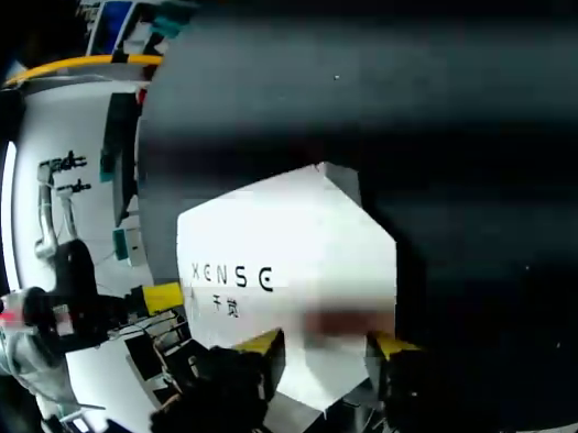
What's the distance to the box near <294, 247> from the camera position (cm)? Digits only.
12.9
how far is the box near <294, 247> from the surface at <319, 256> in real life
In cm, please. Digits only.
1.7
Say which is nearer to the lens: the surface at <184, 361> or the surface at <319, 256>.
surface at <319, 256>
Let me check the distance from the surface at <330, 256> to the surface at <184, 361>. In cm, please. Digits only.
259.3
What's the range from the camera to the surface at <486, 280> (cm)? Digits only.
8.9
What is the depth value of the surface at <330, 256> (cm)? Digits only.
11.5
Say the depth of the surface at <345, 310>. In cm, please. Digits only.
11.0
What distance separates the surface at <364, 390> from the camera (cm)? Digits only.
15.0
